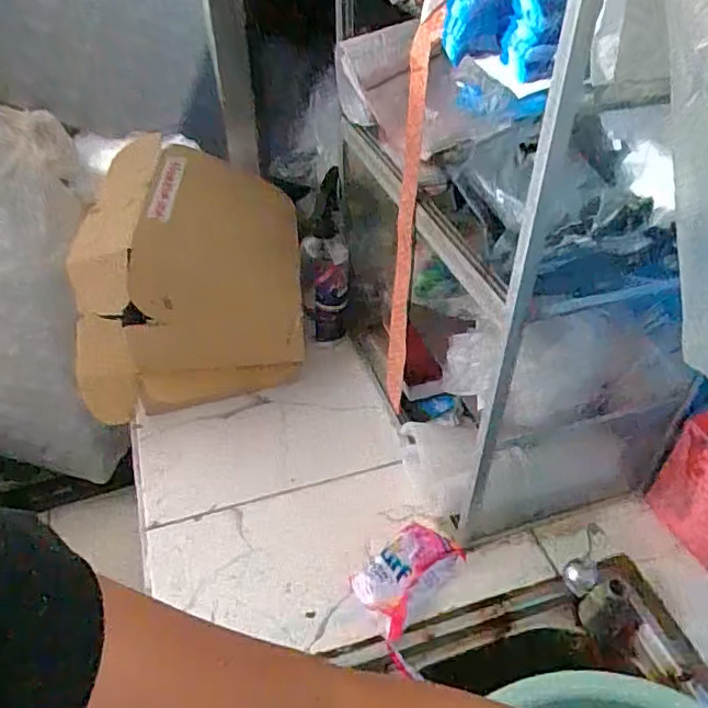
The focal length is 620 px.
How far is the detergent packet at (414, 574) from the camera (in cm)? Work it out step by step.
Edge pixels: (455, 543), (382, 635)
Physical size ≈ 11.6 cm
Size in the image = sqrt((455 - 382)^2 + (635 - 543)^2) = 117 px
Distance = focal length * physical size / size in the image = 620 * 11.6 / 117 = 61.5 cm
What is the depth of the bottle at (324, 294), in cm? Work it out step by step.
Edge pixels: (324, 237), (327, 342)
Physical size ≈ 14.3 cm
Size in the image = sqrt((327 - 324)^2 + (342 - 237)^2) = 105 px
Distance = focal length * physical size / size in the image = 620 * 14.3 / 105 = 84.4 cm
